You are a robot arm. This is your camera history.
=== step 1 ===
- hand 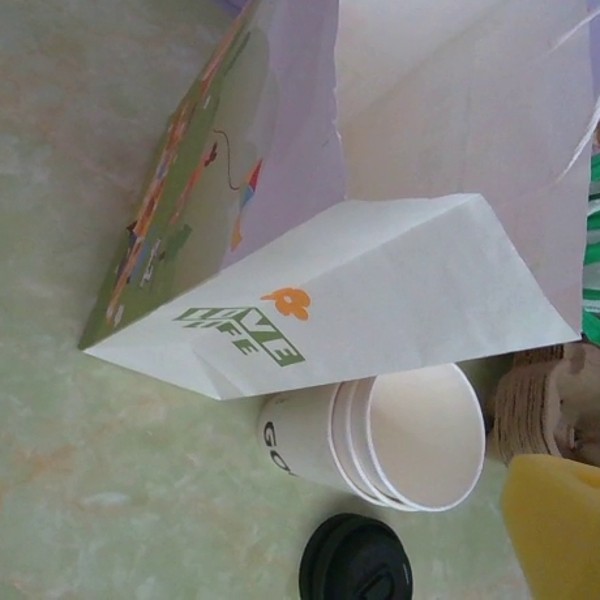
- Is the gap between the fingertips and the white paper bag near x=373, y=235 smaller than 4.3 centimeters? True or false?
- False
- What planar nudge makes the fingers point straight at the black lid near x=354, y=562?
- 7.4 centimeters to the right and 26.9 centimeters down to line up with the black lid near x=354, y=562.
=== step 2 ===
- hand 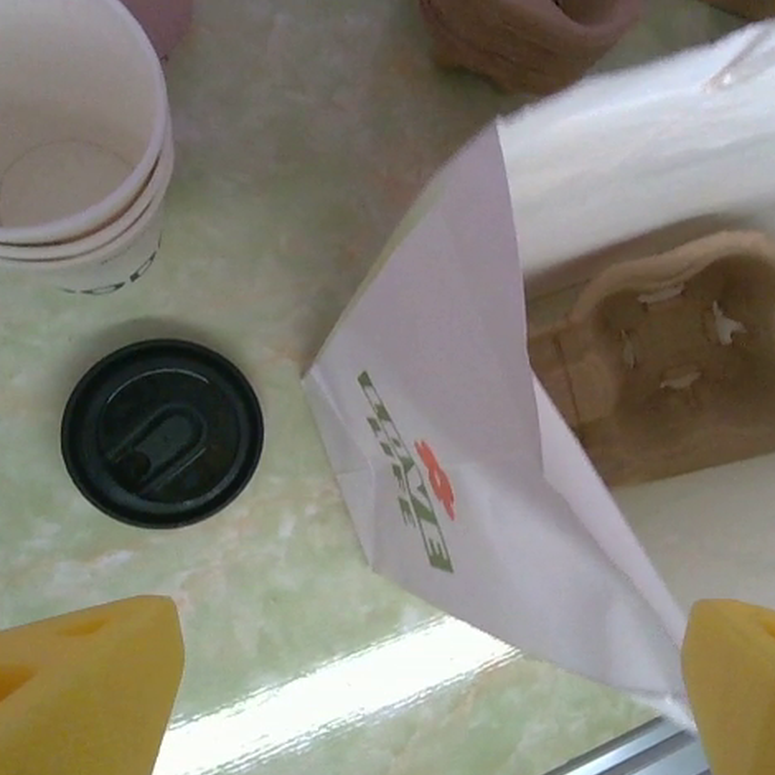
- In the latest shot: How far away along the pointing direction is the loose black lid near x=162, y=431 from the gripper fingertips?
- 17.3 centimeters forward.
